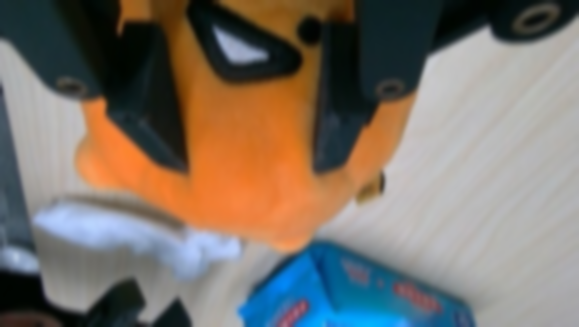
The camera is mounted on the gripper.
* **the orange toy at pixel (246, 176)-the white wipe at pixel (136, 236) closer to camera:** the orange toy
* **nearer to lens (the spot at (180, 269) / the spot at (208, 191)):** the spot at (208, 191)
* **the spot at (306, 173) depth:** 3.7 inches
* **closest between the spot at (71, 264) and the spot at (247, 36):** the spot at (247, 36)
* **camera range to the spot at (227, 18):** 3.1 inches
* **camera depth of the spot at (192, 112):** 3.4 inches
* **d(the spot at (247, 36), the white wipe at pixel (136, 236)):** 8.2 inches
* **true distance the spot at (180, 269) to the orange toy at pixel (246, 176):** 8.3 inches
